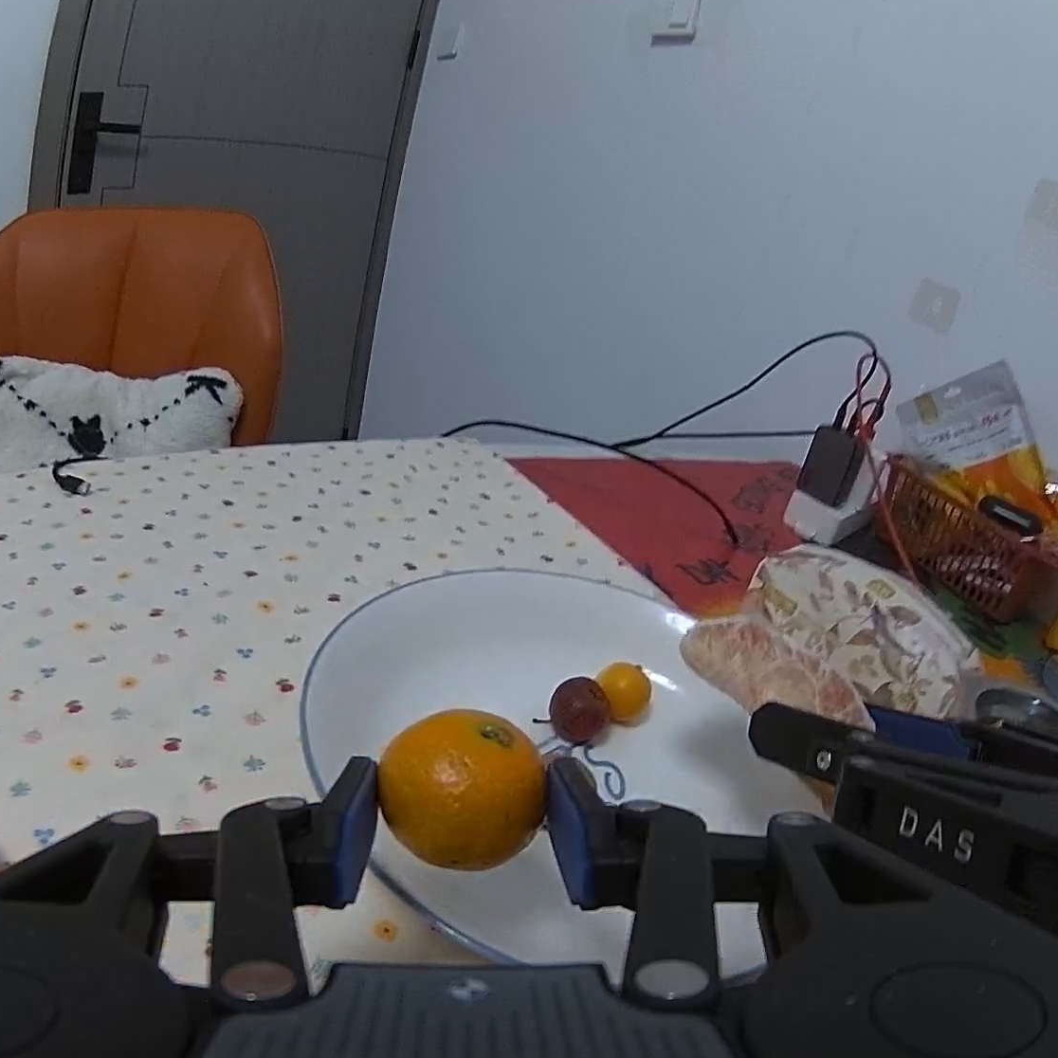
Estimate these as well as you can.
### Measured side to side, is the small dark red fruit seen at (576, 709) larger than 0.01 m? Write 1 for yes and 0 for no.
1

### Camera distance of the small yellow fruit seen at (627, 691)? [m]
about 0.282 m

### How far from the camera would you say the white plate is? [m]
about 0.269 m

